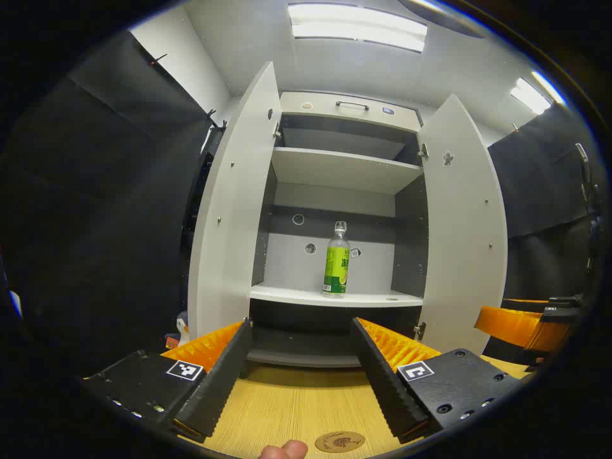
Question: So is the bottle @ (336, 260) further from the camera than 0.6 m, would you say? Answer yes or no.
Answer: No.

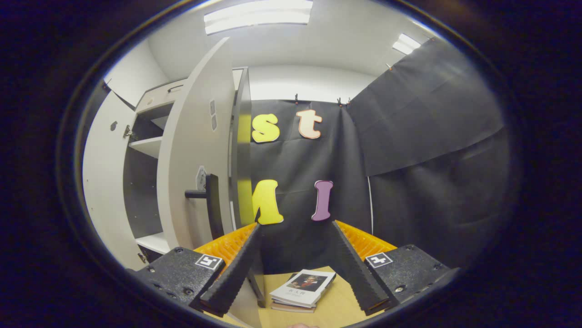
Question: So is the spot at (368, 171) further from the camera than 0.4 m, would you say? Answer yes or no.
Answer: Yes.

